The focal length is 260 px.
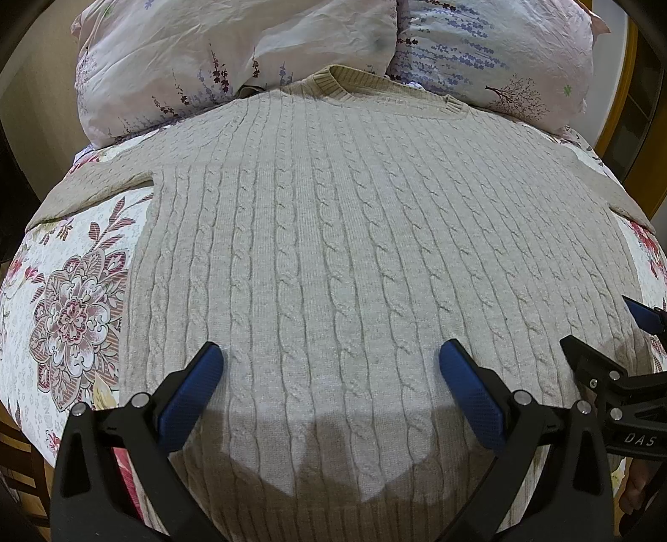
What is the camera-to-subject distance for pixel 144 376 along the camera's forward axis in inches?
4.05

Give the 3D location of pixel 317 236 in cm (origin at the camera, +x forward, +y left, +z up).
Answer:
(15.5, 1.0, 2.0)

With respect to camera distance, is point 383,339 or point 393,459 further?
point 383,339

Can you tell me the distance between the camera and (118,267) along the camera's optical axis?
14.3 centimetres

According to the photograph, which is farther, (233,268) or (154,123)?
(154,123)

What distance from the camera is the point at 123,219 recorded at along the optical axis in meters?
0.172

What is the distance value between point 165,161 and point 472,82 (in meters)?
0.414

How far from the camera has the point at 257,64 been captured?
25.5 centimetres

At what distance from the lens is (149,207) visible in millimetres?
175

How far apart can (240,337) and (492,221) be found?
18.6 centimetres

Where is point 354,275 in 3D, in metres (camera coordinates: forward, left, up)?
(0.139, -0.011, -0.002)

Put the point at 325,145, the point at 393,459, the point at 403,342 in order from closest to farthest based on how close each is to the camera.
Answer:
1. the point at 393,459
2. the point at 403,342
3. the point at 325,145

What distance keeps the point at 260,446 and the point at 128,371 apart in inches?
3.33

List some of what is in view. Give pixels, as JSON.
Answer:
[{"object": "beige cable-knit sweater", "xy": [342, 251]}, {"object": "floral cover", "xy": [67, 301]}]

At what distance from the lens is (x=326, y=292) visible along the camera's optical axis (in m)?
0.134

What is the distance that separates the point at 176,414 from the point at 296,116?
29.4cm

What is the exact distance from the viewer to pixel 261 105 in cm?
28.2

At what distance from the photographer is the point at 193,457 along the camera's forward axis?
0.085m
